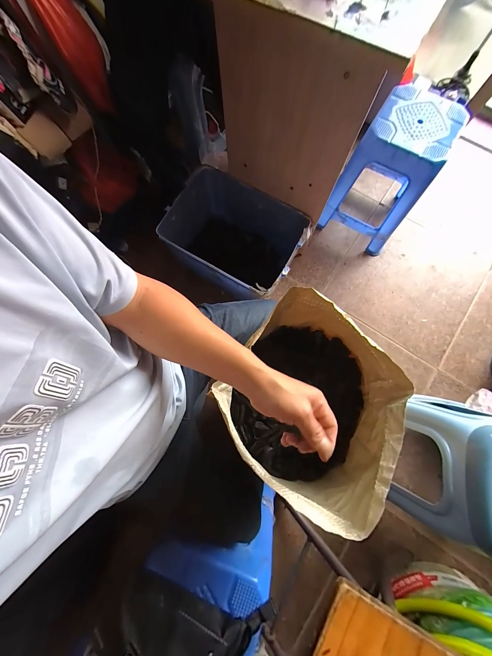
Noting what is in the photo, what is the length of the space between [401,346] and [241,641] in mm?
1067

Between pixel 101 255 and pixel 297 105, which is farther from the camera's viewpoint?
pixel 297 105

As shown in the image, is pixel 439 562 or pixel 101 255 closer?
pixel 101 255

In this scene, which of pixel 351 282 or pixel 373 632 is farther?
pixel 351 282

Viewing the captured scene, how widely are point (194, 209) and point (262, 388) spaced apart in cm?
102.4

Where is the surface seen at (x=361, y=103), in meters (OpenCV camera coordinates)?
(0.259, -0.502, 0.522)

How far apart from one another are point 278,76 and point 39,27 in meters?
0.618

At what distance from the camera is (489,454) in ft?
1.772

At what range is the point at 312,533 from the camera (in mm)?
790

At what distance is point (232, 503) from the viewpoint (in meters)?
0.543

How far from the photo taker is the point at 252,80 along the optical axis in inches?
27.68

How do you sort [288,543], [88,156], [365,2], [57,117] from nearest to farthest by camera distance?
[365,2] → [57,117] → [88,156] → [288,543]

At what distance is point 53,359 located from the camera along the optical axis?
0.203 m

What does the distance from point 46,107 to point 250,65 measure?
0.597 meters

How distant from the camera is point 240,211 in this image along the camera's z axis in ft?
3.454

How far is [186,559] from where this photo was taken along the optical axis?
0.503m

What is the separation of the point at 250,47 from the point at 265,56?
46 mm

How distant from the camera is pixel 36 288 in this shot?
185 millimetres

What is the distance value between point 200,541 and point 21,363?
569 millimetres

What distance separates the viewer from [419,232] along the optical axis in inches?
46.05

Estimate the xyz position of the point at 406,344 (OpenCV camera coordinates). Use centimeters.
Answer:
(72.8, 7.5, 105.9)

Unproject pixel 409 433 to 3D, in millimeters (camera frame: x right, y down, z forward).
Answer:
(708, 456, 1009)

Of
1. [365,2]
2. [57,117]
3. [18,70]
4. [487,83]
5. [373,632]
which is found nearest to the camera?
[373,632]
